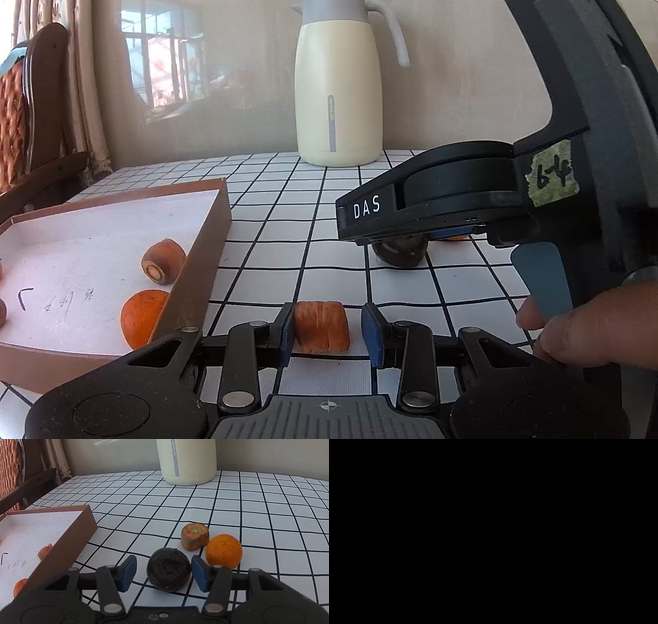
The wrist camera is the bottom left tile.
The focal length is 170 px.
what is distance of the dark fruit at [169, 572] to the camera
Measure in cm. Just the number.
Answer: 15.6
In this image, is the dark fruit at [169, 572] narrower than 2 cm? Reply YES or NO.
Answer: NO.
